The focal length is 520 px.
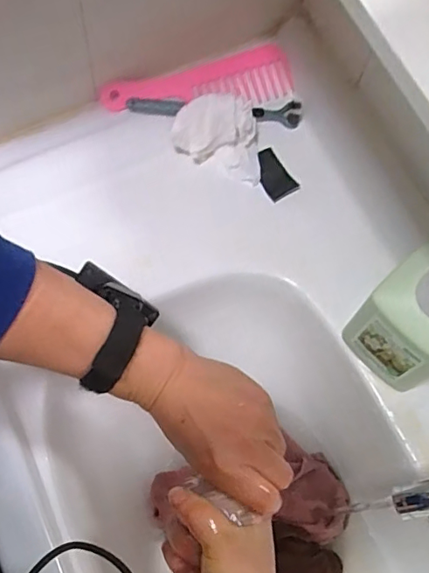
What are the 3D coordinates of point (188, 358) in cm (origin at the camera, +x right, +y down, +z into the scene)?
(-2.2, 6.1, 39.7)

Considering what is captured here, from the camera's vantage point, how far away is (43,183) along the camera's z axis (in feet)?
1.89

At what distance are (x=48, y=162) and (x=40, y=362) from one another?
0.30 metres

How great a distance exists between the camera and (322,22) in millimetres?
602

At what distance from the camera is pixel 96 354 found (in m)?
0.35

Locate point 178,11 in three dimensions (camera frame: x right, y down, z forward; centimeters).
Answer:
(-4.2, -25.9, 59.9)

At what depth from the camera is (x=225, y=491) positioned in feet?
1.14

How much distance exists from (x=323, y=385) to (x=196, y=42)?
39.6 centimetres

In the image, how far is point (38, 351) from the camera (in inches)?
13.24

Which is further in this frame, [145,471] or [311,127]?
[311,127]

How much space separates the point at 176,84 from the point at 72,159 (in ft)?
0.46

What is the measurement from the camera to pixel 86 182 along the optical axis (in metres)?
0.59

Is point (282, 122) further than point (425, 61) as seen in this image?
Yes

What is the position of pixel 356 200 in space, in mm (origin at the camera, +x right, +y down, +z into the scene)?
(139, -74, 574)

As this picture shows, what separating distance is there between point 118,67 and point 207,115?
0.397 feet

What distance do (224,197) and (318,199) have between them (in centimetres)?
9.9

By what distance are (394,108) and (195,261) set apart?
0.779 feet

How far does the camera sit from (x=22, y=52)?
1.847 ft

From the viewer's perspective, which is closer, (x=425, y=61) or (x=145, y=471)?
(x=425, y=61)

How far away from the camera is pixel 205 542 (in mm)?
327

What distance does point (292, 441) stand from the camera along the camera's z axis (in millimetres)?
600

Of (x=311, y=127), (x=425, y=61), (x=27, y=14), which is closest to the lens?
(x=425, y=61)

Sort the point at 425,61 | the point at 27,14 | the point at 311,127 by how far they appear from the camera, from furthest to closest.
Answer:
the point at 311,127, the point at 27,14, the point at 425,61
